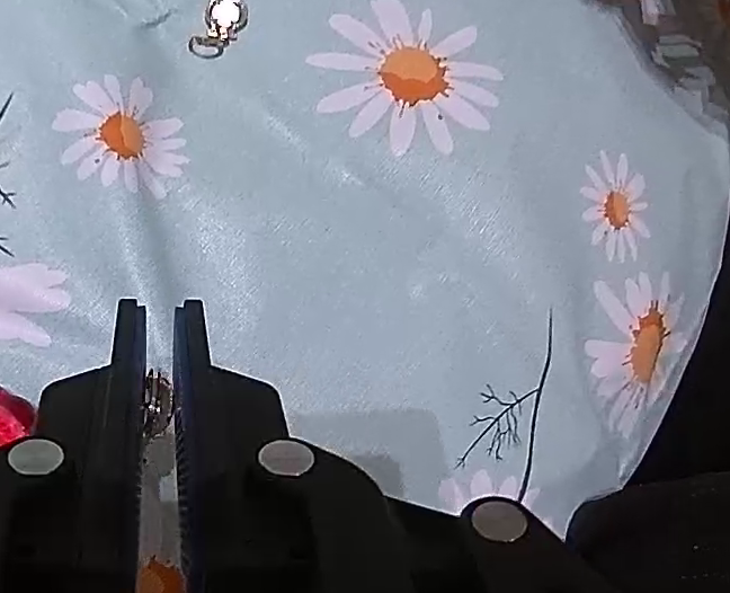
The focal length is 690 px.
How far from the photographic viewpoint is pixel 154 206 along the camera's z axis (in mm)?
187

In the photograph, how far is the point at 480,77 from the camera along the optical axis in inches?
9.39

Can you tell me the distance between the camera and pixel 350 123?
217 millimetres

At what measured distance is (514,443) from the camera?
210 millimetres

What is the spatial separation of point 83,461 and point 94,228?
0.369 ft

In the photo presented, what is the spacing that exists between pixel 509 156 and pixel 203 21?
0.114 m

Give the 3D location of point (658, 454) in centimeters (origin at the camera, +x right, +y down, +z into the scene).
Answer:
(10.8, 6.0, 23.1)

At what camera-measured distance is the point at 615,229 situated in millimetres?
243

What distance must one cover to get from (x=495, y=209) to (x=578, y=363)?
59mm

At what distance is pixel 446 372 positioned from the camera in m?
0.206

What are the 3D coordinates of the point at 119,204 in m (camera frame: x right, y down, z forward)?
(-0.068, -0.025, 0.183)

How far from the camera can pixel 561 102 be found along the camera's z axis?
24.8 centimetres

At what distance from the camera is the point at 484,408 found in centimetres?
20.8

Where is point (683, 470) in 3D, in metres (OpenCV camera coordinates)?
(0.112, 0.063, 0.216)

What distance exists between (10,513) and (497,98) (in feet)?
0.695

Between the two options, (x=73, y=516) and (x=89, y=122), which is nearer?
(x=73, y=516)

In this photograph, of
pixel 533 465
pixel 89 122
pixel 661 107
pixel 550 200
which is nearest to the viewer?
pixel 89 122

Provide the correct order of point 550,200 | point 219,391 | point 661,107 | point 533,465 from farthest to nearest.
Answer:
point 661,107, point 550,200, point 533,465, point 219,391

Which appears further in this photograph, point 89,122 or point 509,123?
point 509,123

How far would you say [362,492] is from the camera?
0.082 m

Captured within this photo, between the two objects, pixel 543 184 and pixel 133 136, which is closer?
pixel 133 136

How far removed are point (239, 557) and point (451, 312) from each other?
14.3 cm

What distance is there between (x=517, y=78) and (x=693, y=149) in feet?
0.305
